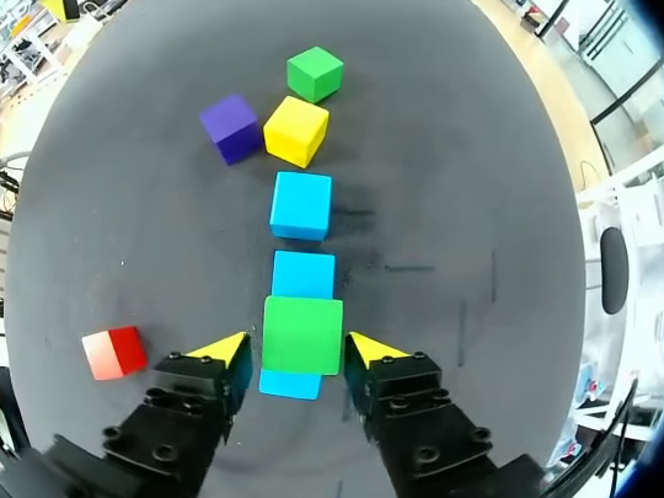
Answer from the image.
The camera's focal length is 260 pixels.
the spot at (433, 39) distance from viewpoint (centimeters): 21.7
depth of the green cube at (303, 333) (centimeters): 9.3
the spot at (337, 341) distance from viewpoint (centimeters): 9.4
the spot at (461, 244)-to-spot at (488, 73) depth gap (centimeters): 4.8
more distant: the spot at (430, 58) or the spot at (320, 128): spot at (430, 58)
